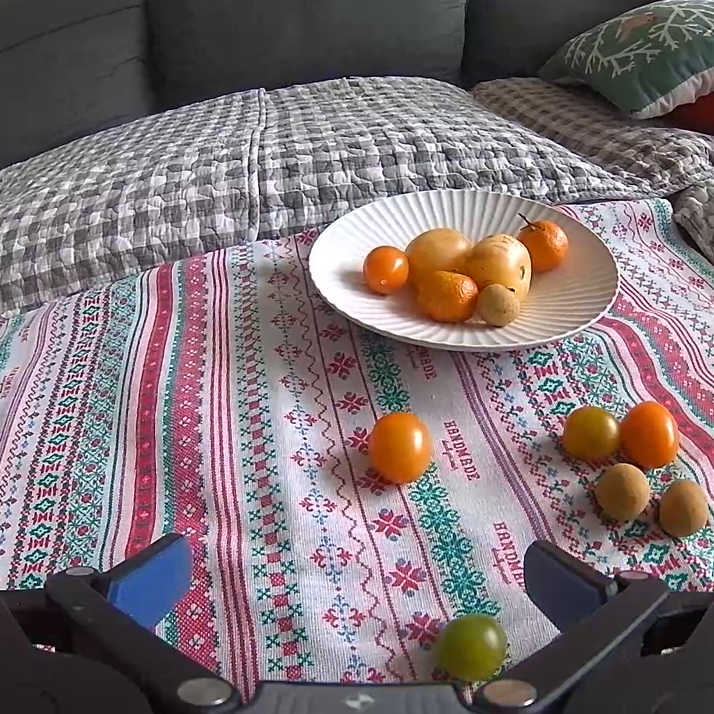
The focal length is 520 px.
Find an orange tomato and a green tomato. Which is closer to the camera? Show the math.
Orange tomato: at (399, 447), depth ≈ 25.1 cm
Green tomato: at (471, 646), depth ≈ 18.2 cm
Comparison: 18.2 < 25.1
Closer to the camera: green tomato
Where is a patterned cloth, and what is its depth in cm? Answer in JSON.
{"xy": [234, 433], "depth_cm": 28.8}
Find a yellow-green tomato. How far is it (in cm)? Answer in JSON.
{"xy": [591, 431], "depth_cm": 24.9}
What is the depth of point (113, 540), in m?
0.245
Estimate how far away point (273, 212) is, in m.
0.437
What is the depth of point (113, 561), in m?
0.234
